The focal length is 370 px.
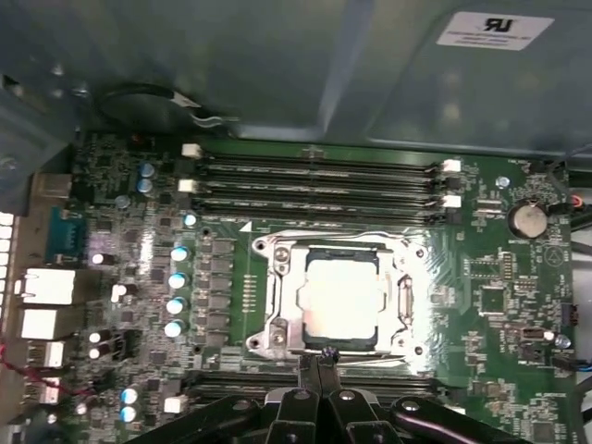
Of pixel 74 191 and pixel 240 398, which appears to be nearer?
pixel 240 398

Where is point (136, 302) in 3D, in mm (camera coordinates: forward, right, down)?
(209, -91, 44)

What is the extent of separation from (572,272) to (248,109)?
0.715 ft

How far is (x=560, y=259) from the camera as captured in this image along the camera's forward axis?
0.737 ft

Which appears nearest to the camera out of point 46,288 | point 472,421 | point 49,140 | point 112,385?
point 472,421

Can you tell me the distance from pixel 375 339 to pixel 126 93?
7.02 inches

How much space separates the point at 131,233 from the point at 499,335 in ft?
0.740

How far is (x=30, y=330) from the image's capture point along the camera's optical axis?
0.584ft

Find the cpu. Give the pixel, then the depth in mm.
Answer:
(342, 297), 207 mm

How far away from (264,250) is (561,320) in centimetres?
18.5

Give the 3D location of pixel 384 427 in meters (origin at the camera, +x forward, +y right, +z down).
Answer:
(0.089, 0.022, 0.049)

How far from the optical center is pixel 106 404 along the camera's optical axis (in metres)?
0.202

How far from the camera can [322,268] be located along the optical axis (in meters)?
0.208

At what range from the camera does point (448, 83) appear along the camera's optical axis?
0.495 ft

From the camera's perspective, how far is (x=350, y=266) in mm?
209

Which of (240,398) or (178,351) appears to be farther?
(178,351)

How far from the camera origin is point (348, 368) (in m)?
0.209

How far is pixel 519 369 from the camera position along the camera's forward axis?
0.706ft

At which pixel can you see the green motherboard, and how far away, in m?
(500, 297), 0.220 m
